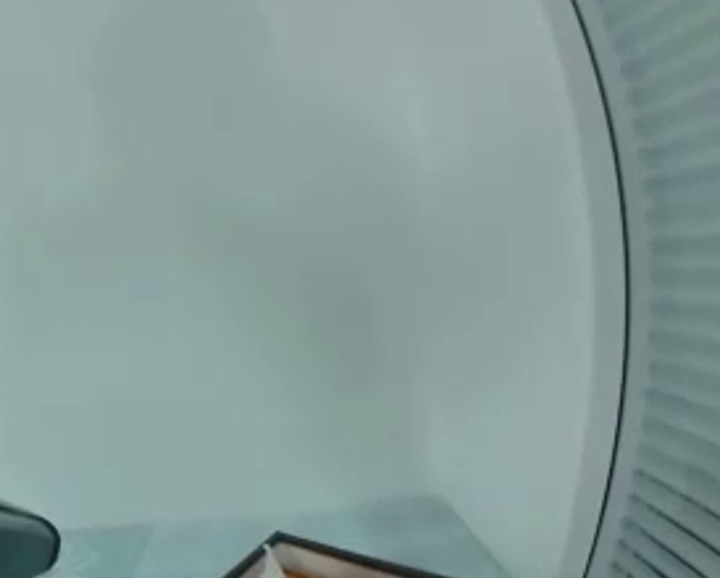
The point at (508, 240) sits 462 mm from the camera.
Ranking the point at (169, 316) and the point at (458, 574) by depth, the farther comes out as the point at (169, 316).
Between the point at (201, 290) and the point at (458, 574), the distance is 492 mm.
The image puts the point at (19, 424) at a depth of 430 mm.
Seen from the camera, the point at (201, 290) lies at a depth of 523 mm.
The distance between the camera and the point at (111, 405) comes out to 476 mm.
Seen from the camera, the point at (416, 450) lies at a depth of 598 mm.
